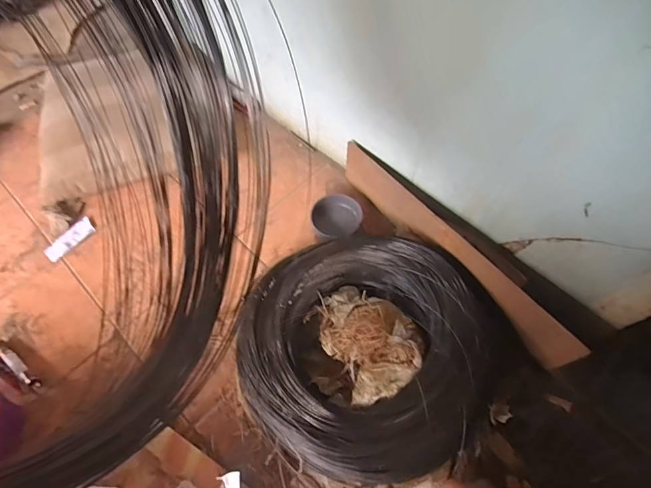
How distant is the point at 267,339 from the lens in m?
0.560

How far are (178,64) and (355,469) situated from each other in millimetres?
755

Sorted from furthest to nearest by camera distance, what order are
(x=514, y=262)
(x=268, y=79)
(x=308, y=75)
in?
(x=268, y=79)
(x=308, y=75)
(x=514, y=262)

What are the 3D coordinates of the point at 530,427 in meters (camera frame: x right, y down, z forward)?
(0.305, 0.274, 0.561)

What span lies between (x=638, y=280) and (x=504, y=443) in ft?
0.955

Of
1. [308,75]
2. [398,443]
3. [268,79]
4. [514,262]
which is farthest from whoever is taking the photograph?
[268,79]

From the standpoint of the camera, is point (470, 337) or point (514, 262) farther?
point (514, 262)

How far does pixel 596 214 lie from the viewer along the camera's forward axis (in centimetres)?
46.3

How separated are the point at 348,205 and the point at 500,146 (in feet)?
0.982

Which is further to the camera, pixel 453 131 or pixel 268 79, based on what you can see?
pixel 268 79

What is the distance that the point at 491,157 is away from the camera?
0.525 metres

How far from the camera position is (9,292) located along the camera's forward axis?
67.4 centimetres

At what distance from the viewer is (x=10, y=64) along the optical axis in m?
0.969

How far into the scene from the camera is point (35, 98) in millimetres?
911

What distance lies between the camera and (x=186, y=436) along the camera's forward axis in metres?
0.558

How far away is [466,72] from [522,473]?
0.556m

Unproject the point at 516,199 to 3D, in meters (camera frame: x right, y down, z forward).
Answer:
(0.273, -0.064, 0.537)

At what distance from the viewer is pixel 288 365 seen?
547 mm

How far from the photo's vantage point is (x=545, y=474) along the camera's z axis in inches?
21.22

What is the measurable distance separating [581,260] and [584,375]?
0.686 feet

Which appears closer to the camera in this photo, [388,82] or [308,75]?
[388,82]

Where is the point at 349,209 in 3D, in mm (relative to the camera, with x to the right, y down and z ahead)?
(46, -67, 732)

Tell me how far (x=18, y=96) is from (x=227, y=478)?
100.2 centimetres
